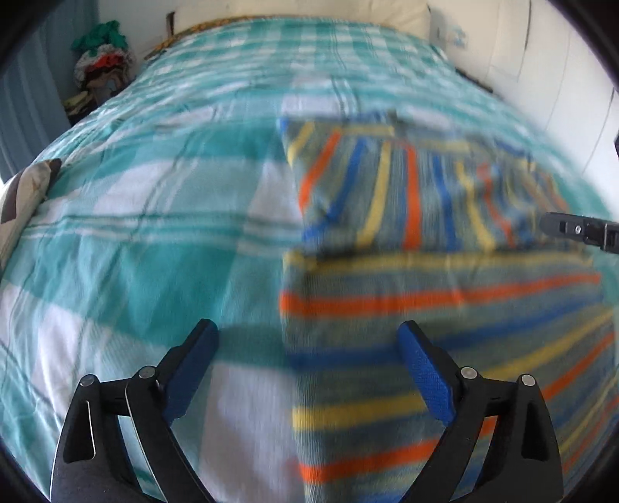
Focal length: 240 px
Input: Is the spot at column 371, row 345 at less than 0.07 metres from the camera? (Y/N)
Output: N.
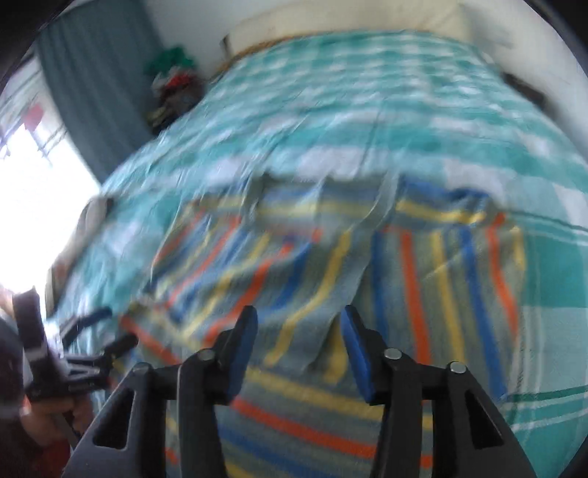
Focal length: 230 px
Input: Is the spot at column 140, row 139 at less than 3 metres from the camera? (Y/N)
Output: Y.
